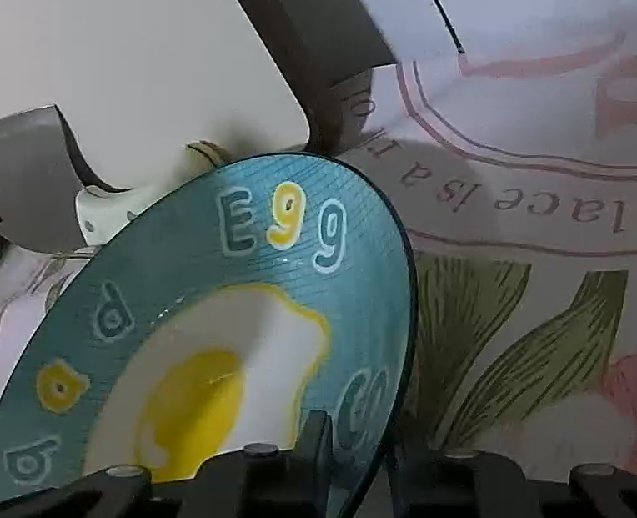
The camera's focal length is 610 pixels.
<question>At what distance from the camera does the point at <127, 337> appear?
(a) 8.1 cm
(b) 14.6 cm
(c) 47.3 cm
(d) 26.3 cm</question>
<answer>(d)</answer>
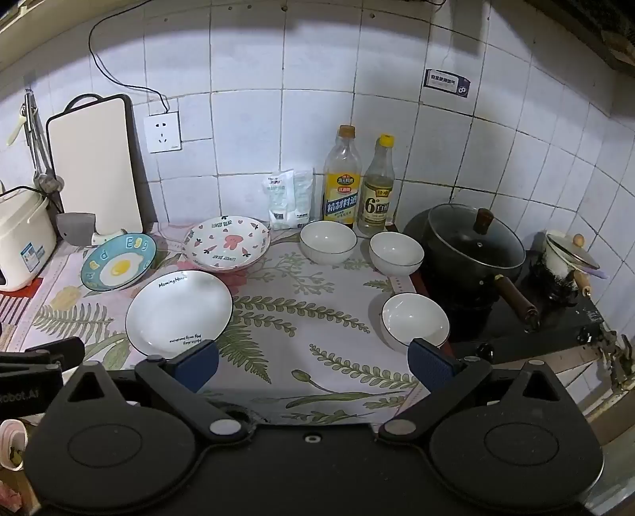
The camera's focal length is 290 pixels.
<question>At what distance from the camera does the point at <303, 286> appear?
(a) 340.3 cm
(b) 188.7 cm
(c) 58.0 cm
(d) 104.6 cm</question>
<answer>(c)</answer>
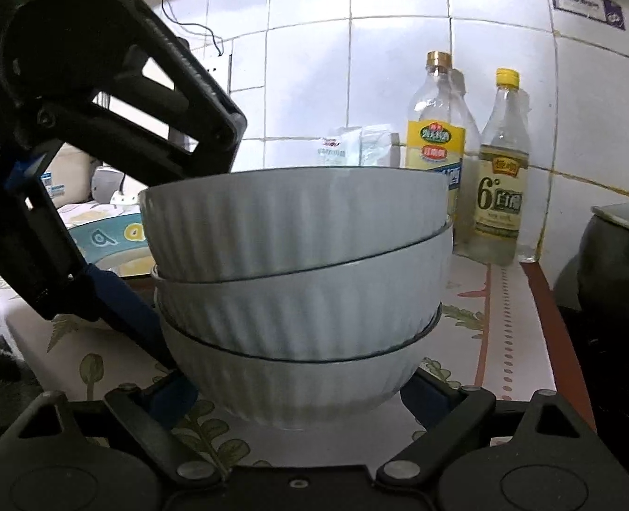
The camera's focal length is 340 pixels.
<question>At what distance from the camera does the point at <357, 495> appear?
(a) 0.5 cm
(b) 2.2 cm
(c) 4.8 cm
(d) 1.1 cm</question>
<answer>(c)</answer>
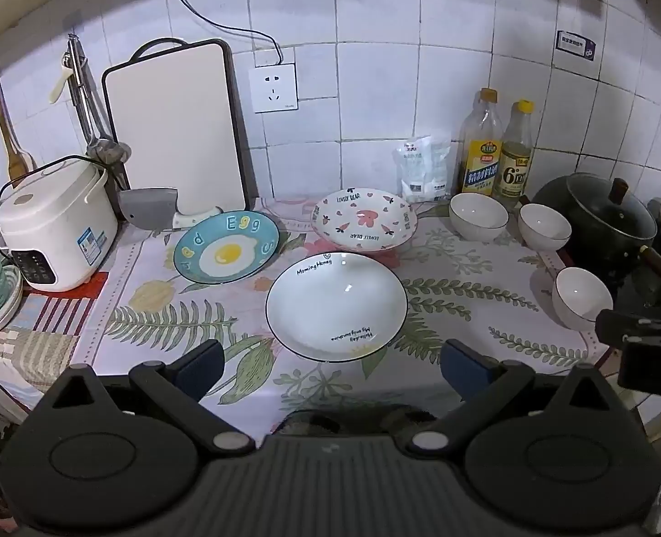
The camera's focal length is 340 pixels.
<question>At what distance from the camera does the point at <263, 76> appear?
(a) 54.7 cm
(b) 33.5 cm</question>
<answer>(a)</answer>
